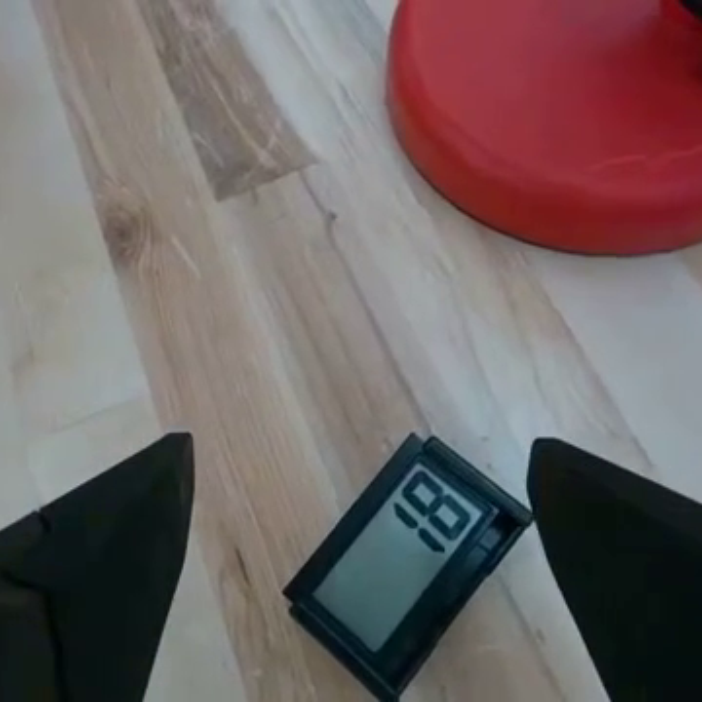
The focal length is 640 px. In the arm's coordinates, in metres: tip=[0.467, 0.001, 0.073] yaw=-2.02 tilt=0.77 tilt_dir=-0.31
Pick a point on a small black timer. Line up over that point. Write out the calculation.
Small black timer: at (410, 562)
Spot straight below the gripper: (378, 523)
Offset right in the picture: about 0.008 m
Offset up in the picture: about -0.010 m
Picture right, in the arm's axes = (cos(yaw), sin(yaw)) = (cos(-2.02), sin(-2.02)) = (-0.434, -0.901)
Picture up, in the arm's axes = (-sin(yaw), cos(yaw)) = (0.901, -0.434)
Move = offset right * picture right + offset up * picture up = 0.008 * (-0.434, -0.901) + (-0.010) * (0.901, -0.434) = (-0.012, -0.003) m
New position = tip + move = (0.467, 0.001) + (-0.012, -0.003) = (0.455, -0.002) m
Length of the move = sqrt((-0.012)^2 + (-0.003)^2) = 0.012 m
Already lined up (within 0.02 m)? 0.012 < 0.02, so yes
